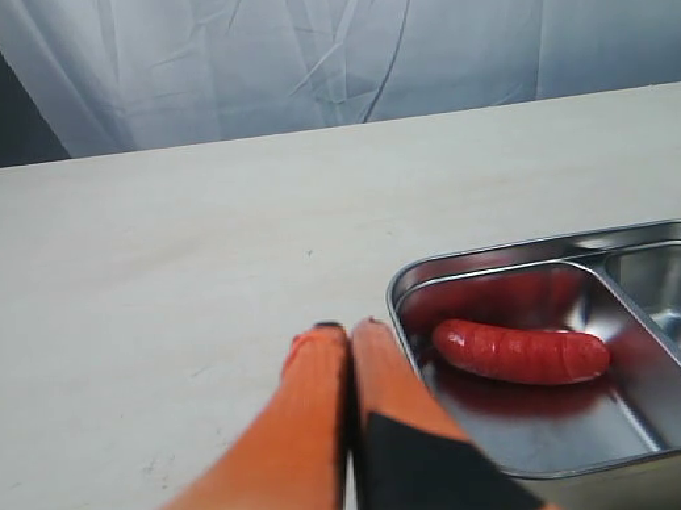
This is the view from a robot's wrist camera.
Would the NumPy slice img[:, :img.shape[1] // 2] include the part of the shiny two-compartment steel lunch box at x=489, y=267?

no

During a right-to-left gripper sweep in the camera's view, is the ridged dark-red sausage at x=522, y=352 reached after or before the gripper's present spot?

before

